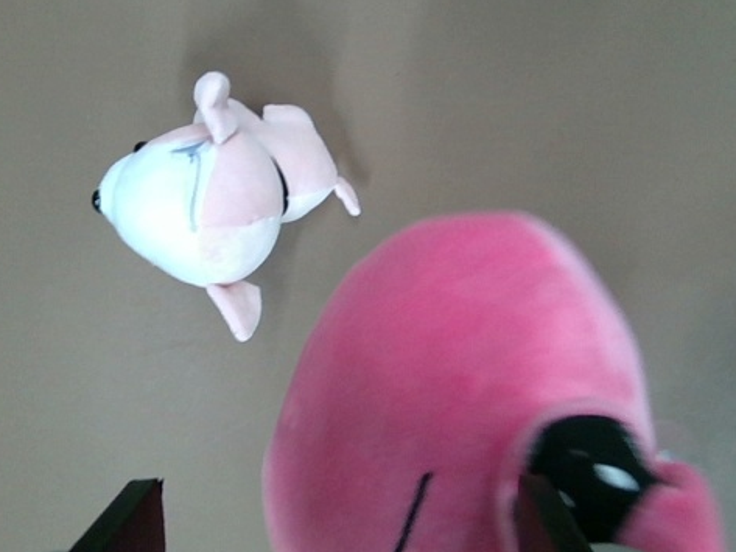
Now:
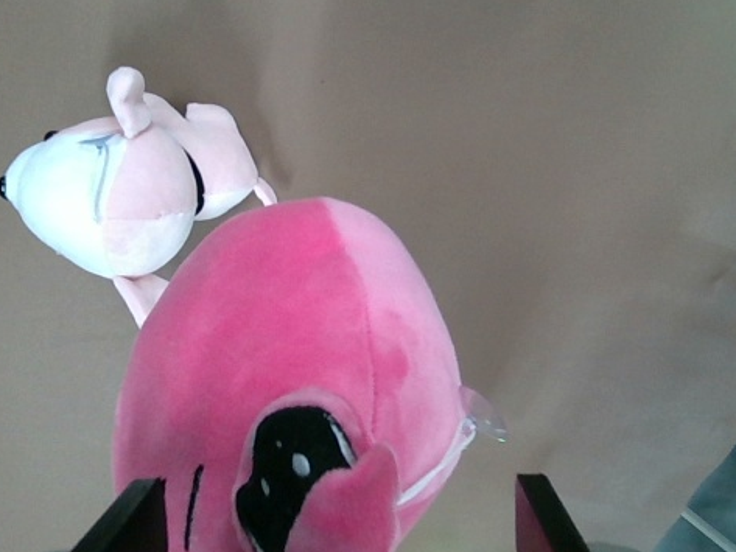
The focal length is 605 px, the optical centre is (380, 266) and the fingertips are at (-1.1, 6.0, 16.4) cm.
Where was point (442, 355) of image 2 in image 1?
[639, 364]
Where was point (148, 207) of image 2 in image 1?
[241, 213]
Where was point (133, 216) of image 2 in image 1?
[227, 223]
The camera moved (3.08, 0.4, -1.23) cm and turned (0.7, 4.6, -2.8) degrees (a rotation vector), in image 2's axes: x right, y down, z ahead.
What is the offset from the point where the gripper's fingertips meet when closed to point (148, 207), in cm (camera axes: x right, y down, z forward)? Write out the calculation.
In image 1: (241, 213)
Lens distortion: small
With the camera's turn undone = (241, 213) rotated by (-0.7, -4.6, 2.8) degrees = (192, 211)
Disparity in x = 192 - 148 = 44 px
Pixels from centre = 192 - 380 = -188 px
Depth = (focal length × move right - pixels from centre × move ahead) / disparity = (605 × 3.08 - (-188) × (-1.23)) / 44 = (1863.4 - 231.24) / 44 = 1632.16 / 44 = 37.1 cm
Right of the camera = (x - centre x) × depth / focal length = (148 - 380) × 37.1 / 605 = -14.2 cm
Down from the camera = (y - centre y) × depth / focal length = (207 - 266) × 37.1 / 605 = -3.6 cm
Offset = (right, down, depth) - fingertips = (-14.2, -3.6, 37.1) - (-1.1, 6.0, 16.4) = (-13.1, -9.6, 20.7) cm
Between the fingers? no
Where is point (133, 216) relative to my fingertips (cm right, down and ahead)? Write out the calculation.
In image 1: (227, 223)
Lens distortion: small
With the camera's turn undone = (227, 223) rotated by (-0.7, -4.6, 2.8) degrees = (176, 221)
Disparity in x = 176 - 133 = 43 px
Pixels from centre = 176 - 380 = -204 px
Depth = (focal length × move right - pixels from centre × move ahead) / disparity = (605 × 3.08 - (-204) × (-1.23)) / 43 = (1863.4 - 250.92) / 43 = 1612.48 / 43 = 37.5 cm
Right of the camera = (x - centre x) × depth / focal length = (133 - 380) × 37.5 / 605 = -15.3 cm
Down from the camera = (y - centre y) × depth / focal length = (216 - 266) × 37.5 / 605 = -3.1 cm
Offset = (right, down, depth) - fingertips = (-15.3, -3.1, 37.5) - (-1.1, 6.0, 16.4) = (-14.2, -9.1, 21.1) cm
Between the fingers? no
